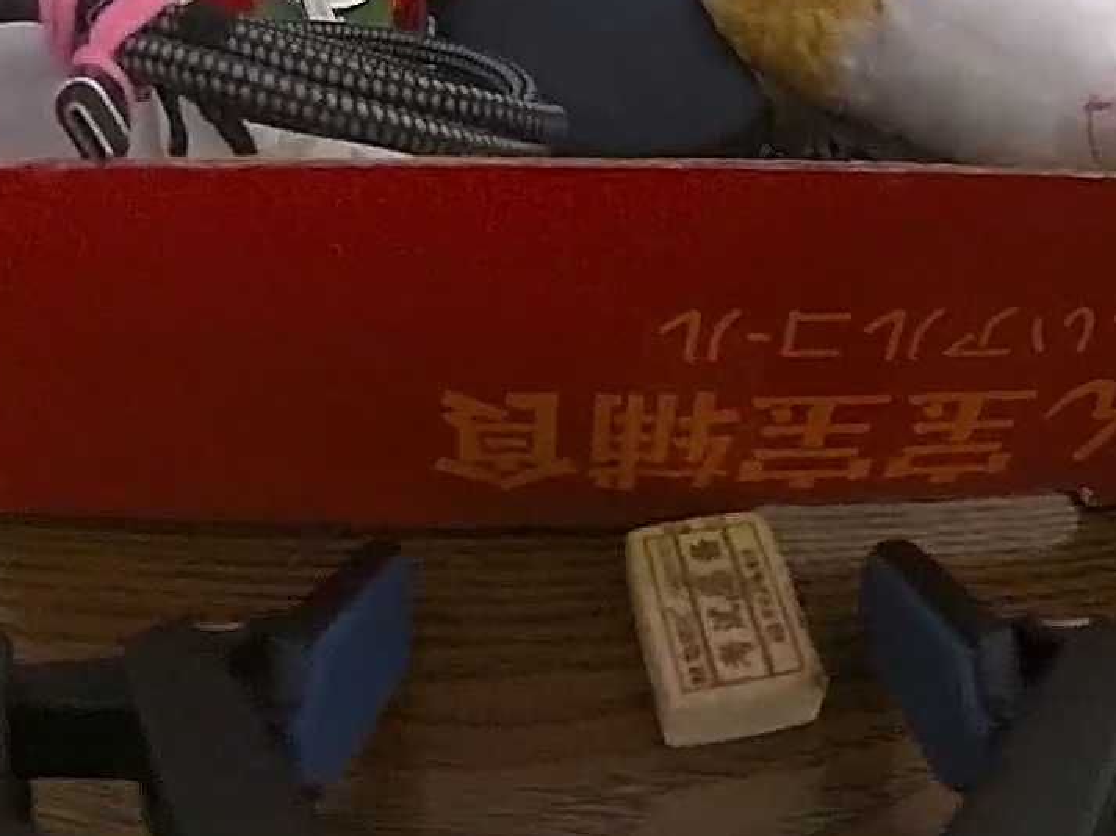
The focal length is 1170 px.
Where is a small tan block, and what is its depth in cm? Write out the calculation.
Position in the image: (723, 647)
Opposite edges: (640, 648), (800, 608)
Size in pixels = sqrt((800 - 640)^2 + (648 - 608)^2) = 165 px
Actual size: about 2.3 cm
Distance from the camera = focal length * actual size / size in pixels = 1170 * 2.3 / 165 = 16.3 cm
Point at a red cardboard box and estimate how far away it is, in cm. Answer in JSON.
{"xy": [493, 359], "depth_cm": 15.2}
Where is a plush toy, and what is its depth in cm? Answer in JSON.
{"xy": [947, 11], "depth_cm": 21.8}
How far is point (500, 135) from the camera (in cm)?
17.3
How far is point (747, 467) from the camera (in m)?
0.170
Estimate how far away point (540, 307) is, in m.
0.146
